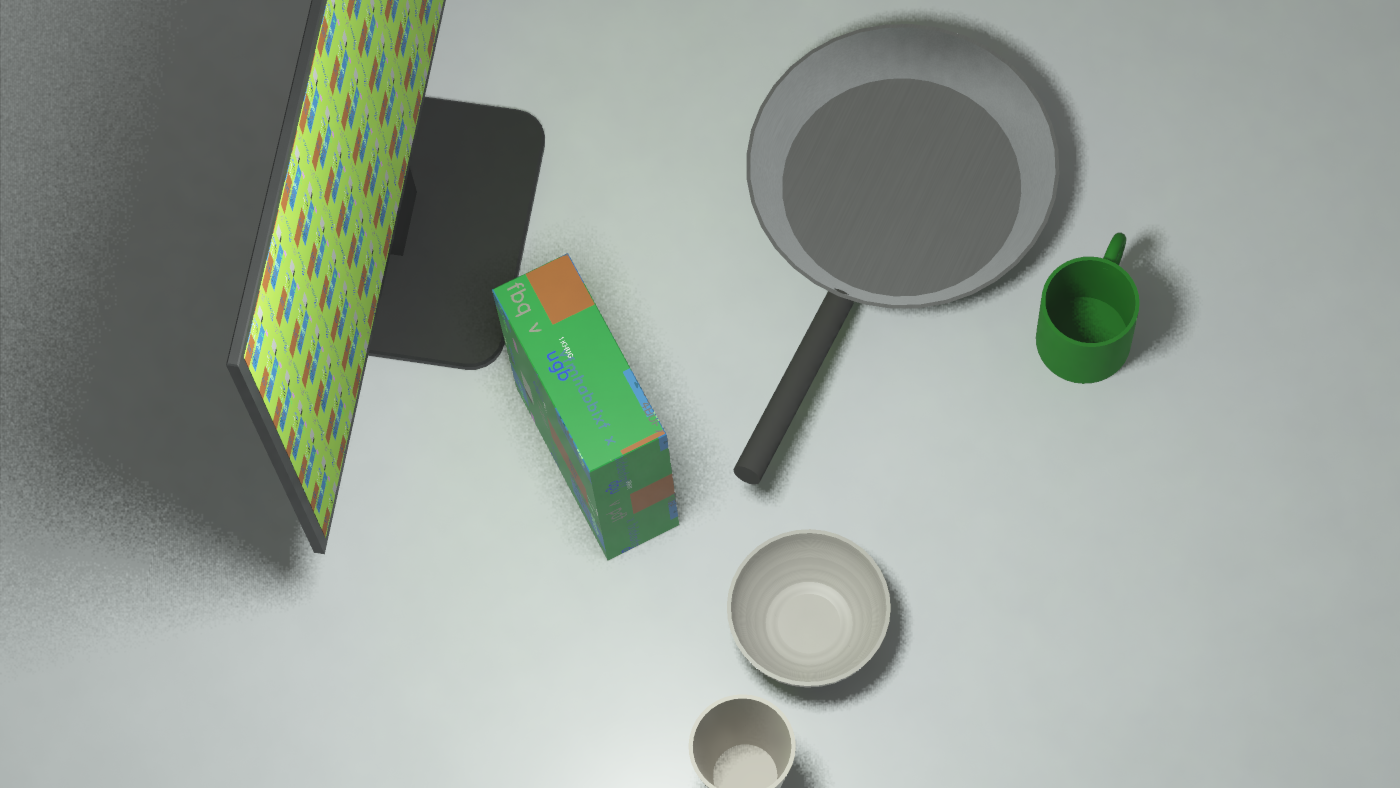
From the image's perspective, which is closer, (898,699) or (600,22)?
(898,699)

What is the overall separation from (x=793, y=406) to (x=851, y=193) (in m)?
0.210

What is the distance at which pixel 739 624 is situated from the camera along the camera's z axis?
2479 mm

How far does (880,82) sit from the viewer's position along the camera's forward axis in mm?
2656

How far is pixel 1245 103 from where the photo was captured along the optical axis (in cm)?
264.1

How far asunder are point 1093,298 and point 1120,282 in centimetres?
5.7

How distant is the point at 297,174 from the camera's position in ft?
7.098

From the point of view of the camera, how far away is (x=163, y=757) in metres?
2.487

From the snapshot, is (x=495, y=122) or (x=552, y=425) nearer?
(x=552, y=425)

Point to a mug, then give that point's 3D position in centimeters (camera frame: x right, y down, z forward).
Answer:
(1088, 316), at (29.7, -5.9, 257.9)

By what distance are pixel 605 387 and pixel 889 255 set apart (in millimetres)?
336

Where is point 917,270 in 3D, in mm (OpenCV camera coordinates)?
(168, -95, 2598)

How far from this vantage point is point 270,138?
8.738 ft

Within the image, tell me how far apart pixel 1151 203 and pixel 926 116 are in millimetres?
188

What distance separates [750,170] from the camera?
258.8cm

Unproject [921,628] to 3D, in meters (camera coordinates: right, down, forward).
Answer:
(0.164, 0.174, 2.500)

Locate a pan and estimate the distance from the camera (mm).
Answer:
[894, 183], 2624 mm

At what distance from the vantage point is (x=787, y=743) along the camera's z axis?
240.0 cm
